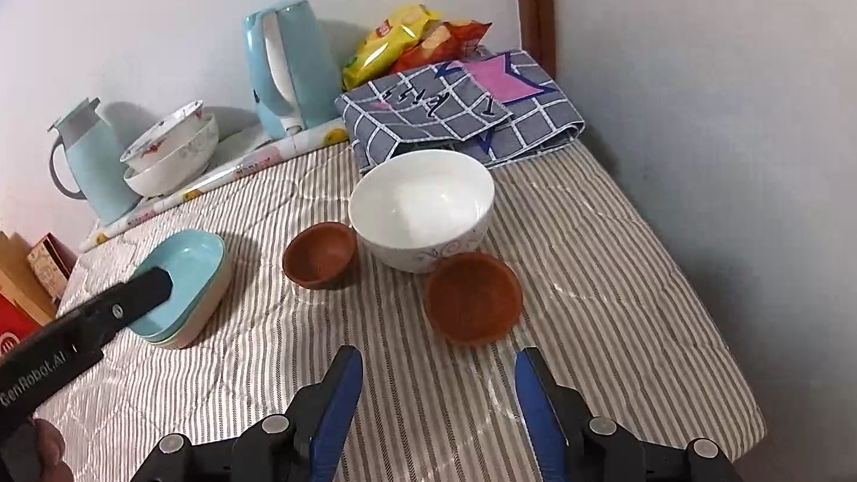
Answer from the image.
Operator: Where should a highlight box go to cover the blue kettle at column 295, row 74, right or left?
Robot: left
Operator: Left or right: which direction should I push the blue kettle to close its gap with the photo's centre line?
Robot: right
